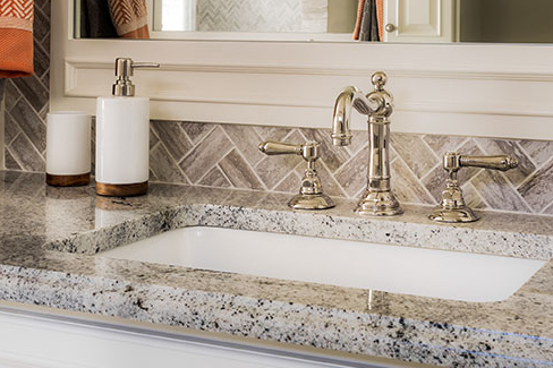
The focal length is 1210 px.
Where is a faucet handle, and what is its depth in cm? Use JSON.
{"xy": [453, 190], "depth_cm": 150.2}
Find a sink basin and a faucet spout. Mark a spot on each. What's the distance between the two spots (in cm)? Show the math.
Sink basin: pixel (337, 264), depth ≈ 150.7 cm
Faucet spout: pixel (377, 142), depth ≈ 152.2 cm
Offset in the image plane ≈ 16.1 cm
Depth offset = 152.2 - 150.7 = 1.5 cm
Distance = √(offset in the image plane² + depth offset²) = √(16.1² + 1.5²) = 16.2 cm
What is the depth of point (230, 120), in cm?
168.3
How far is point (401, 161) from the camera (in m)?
1.584
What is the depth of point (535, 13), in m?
1.506
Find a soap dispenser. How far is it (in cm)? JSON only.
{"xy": [122, 136], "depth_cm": 159.3}
